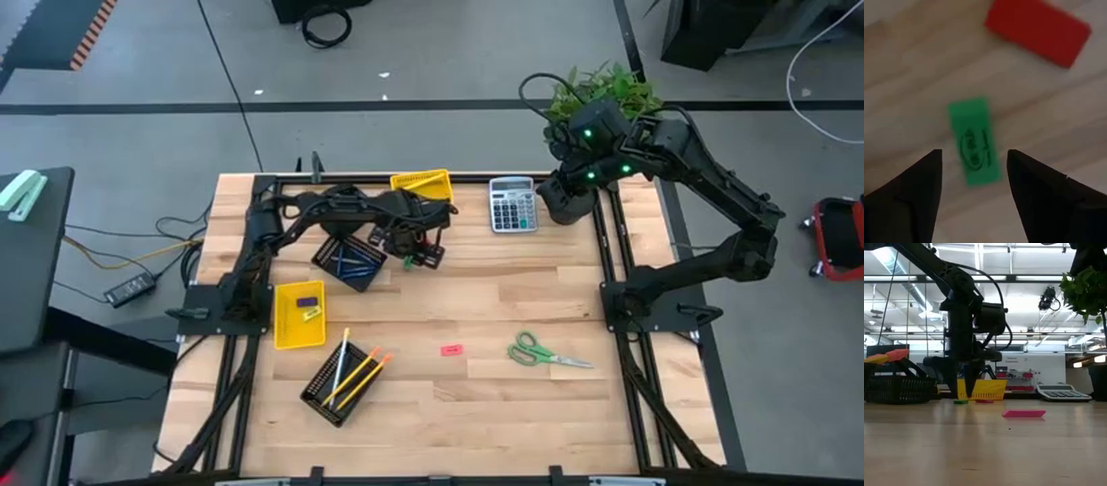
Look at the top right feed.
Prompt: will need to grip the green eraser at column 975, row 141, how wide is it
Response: 2.1 cm

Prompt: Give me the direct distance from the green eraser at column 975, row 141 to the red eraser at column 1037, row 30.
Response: 6.3 cm

